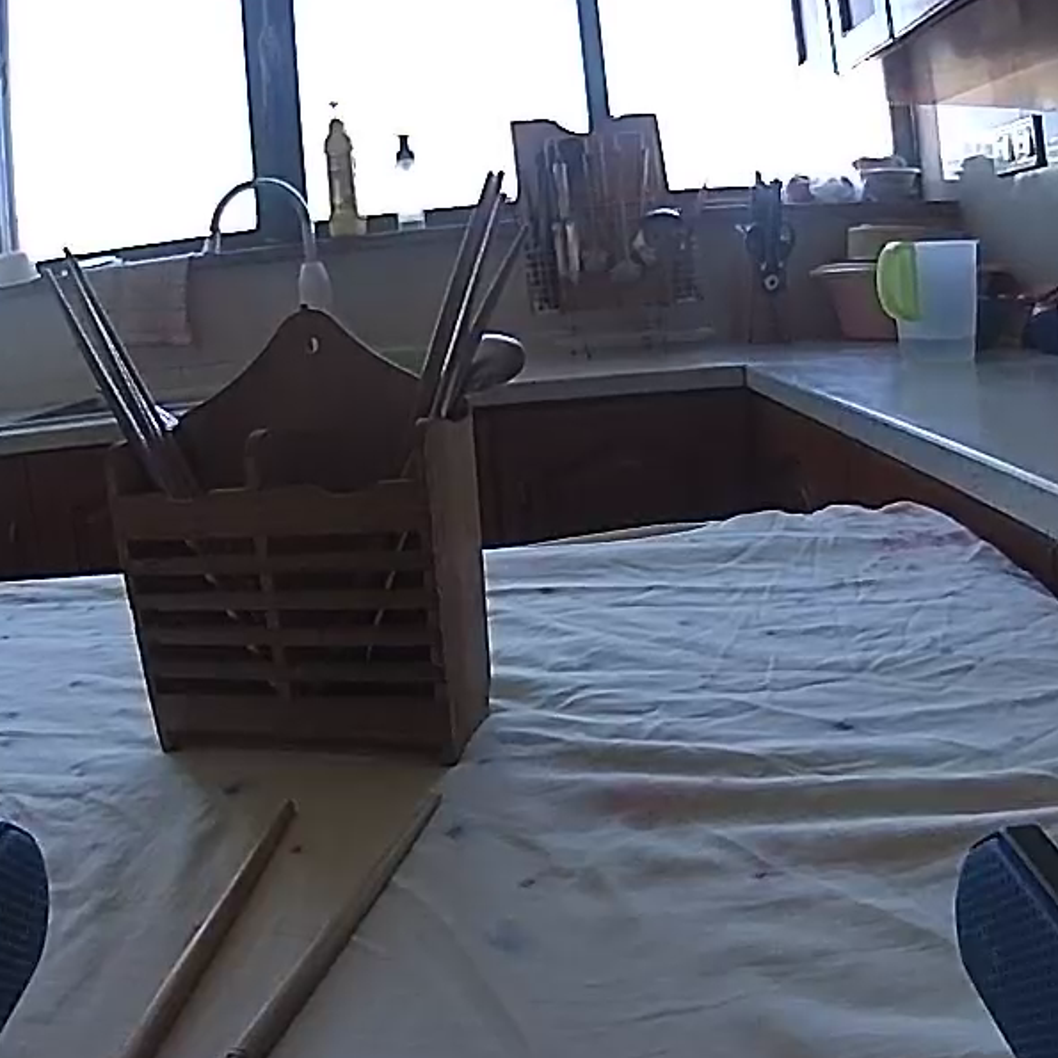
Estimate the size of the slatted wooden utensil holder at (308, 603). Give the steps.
Actual size ≈ 18.9 cm
Edges: (282, 325), (313, 747)
Size in pixels = √((313 - 282)² + (747 - 325)²) = 423 px
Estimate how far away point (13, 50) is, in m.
2.150
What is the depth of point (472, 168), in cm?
214.7
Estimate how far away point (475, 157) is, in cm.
214.9
